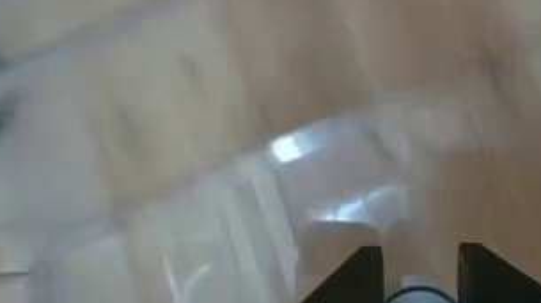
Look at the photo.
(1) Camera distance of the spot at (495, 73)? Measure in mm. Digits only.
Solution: 152
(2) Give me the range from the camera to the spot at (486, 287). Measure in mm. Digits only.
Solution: 80
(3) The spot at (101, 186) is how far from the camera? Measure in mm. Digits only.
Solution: 192
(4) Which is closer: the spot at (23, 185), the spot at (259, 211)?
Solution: spot at (259, 211)
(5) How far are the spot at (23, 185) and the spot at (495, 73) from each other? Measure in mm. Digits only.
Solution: 152
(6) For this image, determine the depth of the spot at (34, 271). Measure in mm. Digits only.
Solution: 198
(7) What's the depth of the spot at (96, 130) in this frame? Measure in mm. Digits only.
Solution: 194
